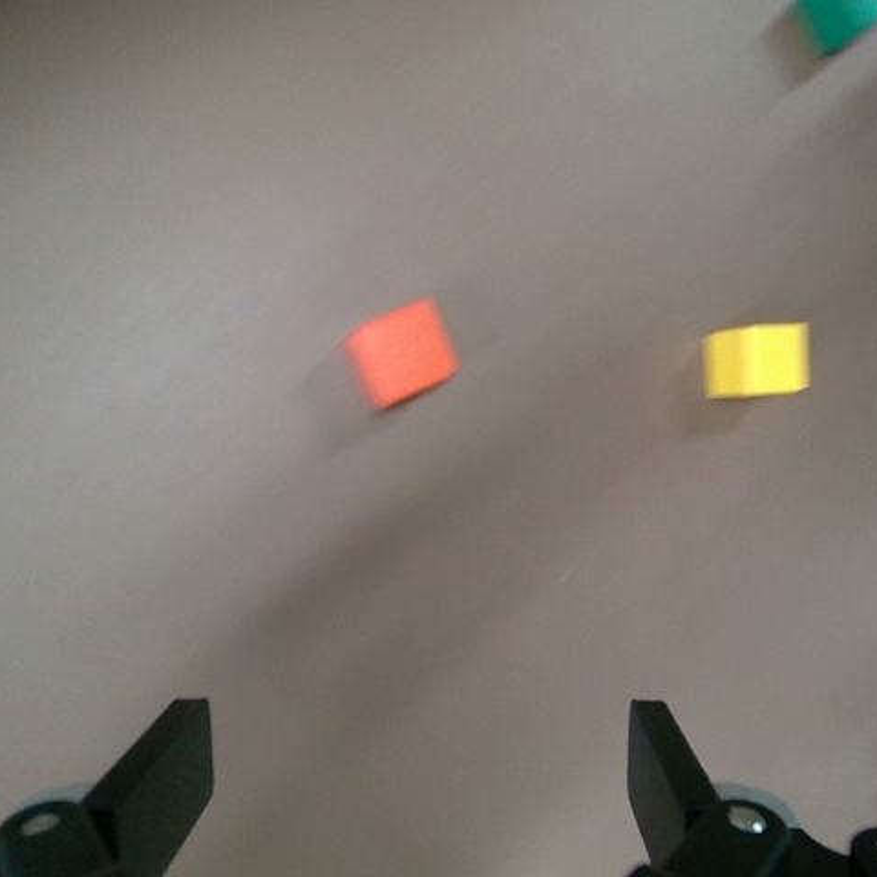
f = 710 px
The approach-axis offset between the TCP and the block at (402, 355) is 28.6 centimetres.
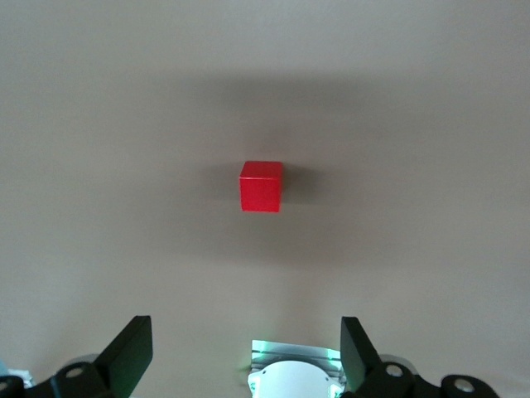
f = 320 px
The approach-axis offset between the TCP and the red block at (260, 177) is 22.0 centimetres.
